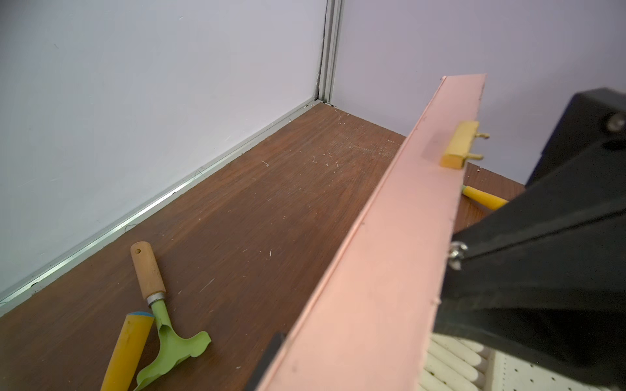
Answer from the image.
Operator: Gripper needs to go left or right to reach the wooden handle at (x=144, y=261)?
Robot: left
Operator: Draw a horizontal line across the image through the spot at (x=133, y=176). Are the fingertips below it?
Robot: yes
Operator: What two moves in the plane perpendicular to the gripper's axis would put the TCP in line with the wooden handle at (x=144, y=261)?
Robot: 9 in to the left, 4 in down
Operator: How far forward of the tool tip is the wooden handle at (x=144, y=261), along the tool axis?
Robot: 7 in
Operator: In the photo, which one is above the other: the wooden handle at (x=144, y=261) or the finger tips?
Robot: the wooden handle at (x=144, y=261)
